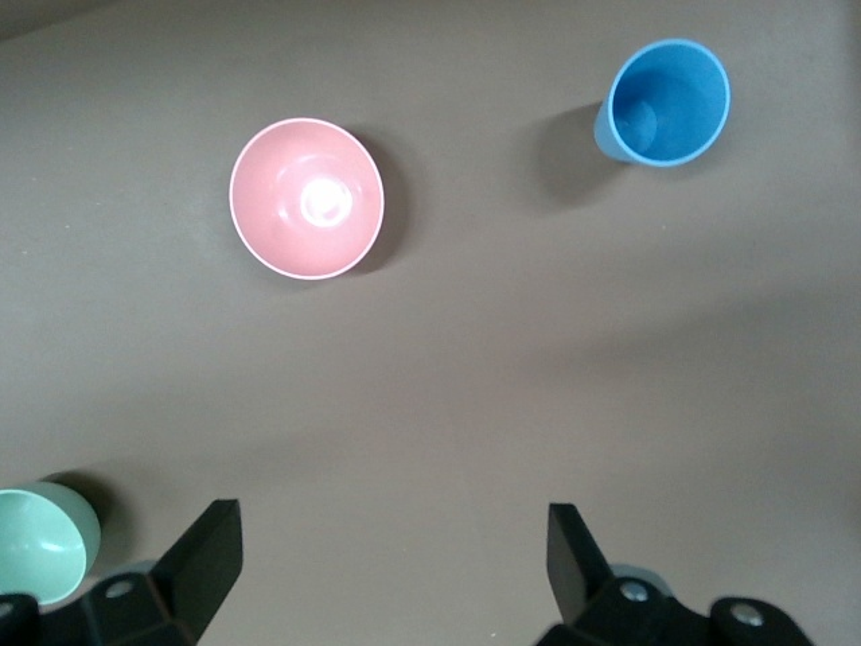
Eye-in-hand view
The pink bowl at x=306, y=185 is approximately 131 mm in width.
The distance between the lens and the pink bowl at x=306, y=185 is 483 mm.
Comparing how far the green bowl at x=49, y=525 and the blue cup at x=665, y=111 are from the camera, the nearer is the blue cup.
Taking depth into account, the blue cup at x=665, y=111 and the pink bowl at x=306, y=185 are 322 mm apart.
